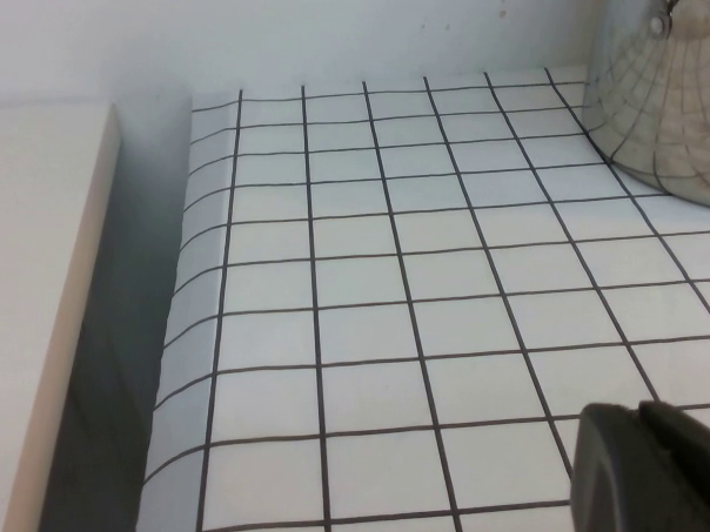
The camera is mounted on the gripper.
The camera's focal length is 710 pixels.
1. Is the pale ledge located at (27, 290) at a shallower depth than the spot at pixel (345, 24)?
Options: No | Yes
Yes
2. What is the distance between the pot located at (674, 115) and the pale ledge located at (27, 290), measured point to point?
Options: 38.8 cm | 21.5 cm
38.8 cm
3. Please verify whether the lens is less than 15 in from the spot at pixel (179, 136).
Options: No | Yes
No
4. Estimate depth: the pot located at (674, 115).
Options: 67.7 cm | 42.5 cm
42.5 cm
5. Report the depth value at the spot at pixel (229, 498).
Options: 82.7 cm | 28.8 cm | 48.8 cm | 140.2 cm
28.8 cm
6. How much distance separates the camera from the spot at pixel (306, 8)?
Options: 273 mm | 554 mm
554 mm
